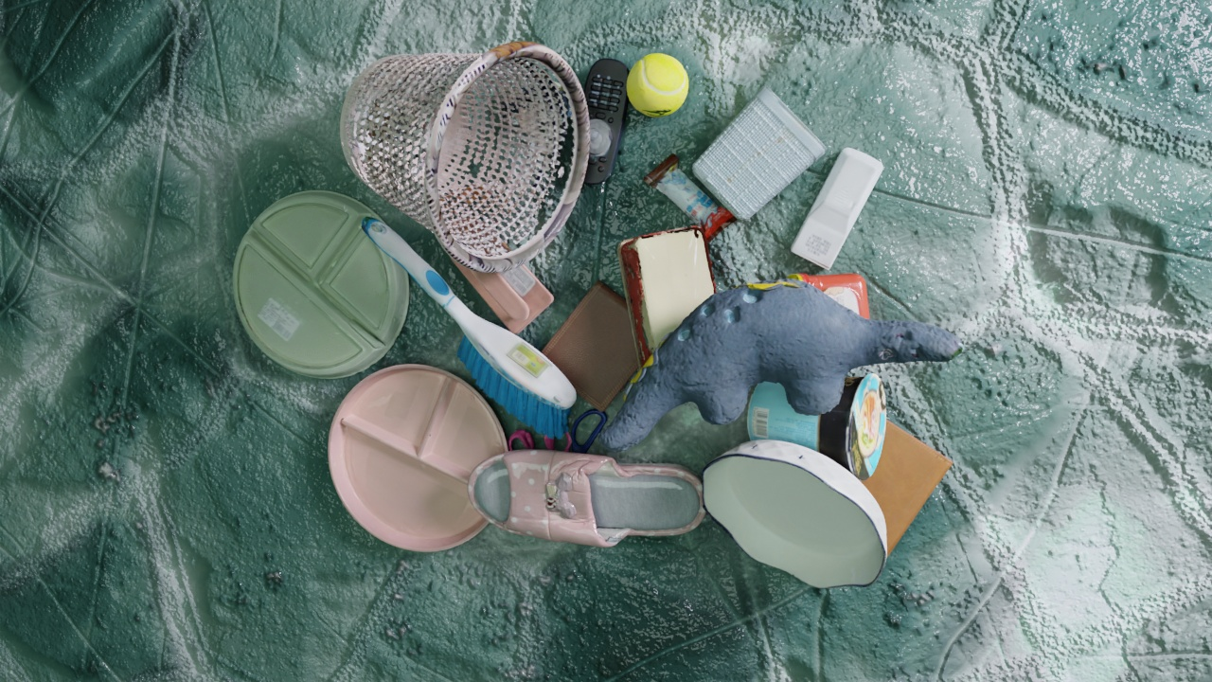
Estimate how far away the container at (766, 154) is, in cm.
90.5
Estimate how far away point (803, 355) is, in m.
0.797
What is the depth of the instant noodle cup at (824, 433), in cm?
91.1
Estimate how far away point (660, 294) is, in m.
0.891
